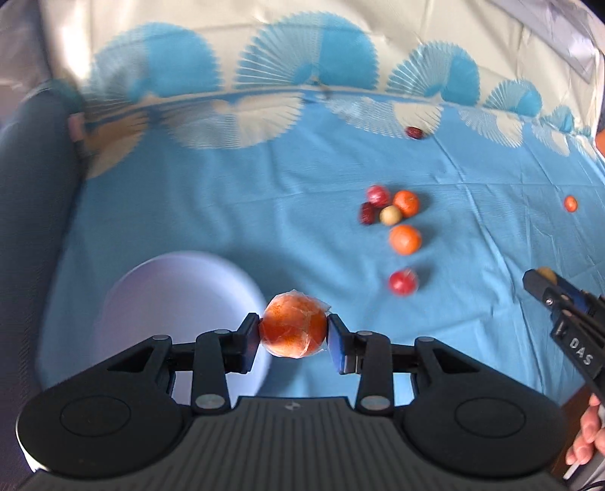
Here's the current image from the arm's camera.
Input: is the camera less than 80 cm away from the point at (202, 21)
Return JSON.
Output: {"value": true}
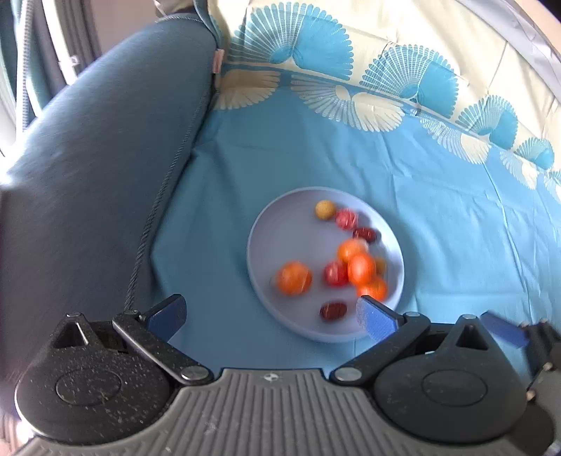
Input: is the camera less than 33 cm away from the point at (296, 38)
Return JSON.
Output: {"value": false}
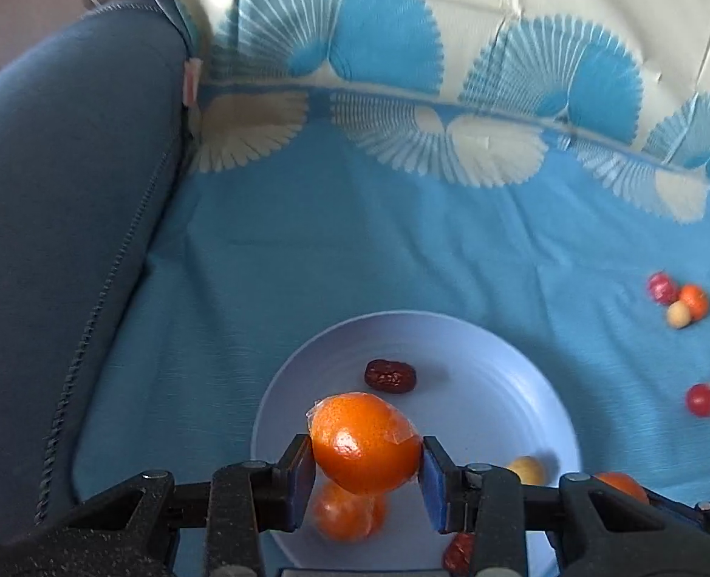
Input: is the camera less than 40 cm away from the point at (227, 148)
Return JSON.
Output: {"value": false}
